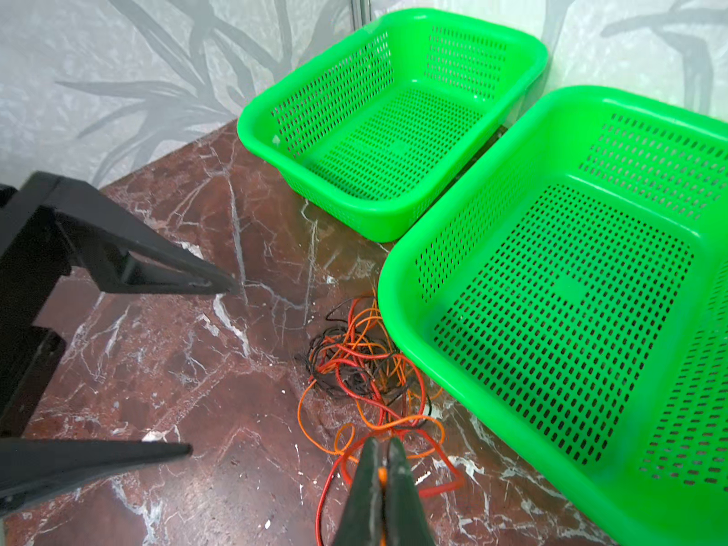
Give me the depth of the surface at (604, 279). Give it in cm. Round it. 32
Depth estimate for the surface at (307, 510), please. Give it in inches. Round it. 10
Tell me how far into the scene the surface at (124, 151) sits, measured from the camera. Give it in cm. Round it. 55
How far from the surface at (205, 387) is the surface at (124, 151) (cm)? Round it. 45
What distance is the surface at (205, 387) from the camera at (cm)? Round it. 32
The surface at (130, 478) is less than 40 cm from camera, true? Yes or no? yes
